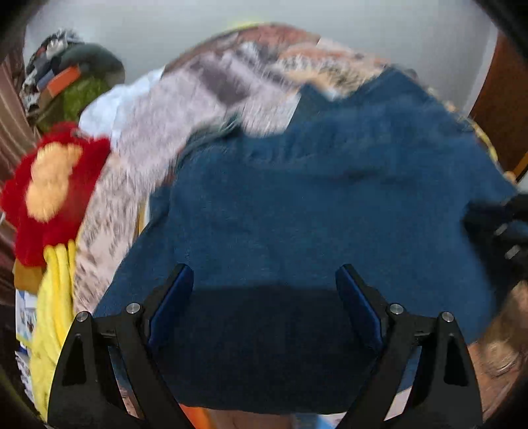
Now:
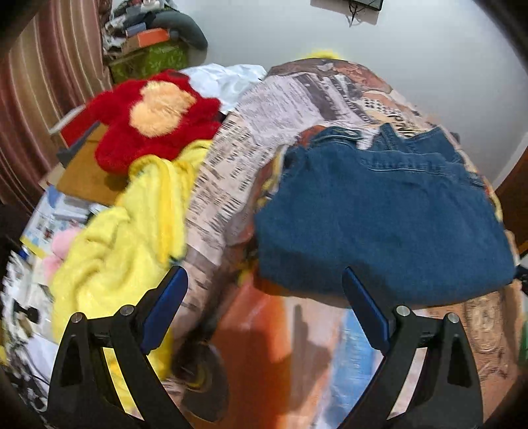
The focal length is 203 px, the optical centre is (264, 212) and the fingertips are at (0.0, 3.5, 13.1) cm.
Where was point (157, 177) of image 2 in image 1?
[51, 280]
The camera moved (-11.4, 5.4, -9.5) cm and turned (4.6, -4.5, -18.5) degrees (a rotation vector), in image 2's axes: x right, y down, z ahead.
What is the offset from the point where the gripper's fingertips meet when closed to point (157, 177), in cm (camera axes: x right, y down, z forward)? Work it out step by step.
In image 1: (51, 280)
Lens distortion: too large to triangulate
Depth by eye: about 23.2 cm
Right of the camera: about -13.8 cm
Down from the camera: about -4.5 cm
From the fingertips = (right, down, depth) - fingertips = (-13.8, -4.5, 23.2) - (0.0, 3.5, 13.1) = (-13.8, -8.0, 10.1) cm
Would the fingertips close on that exact spot? no
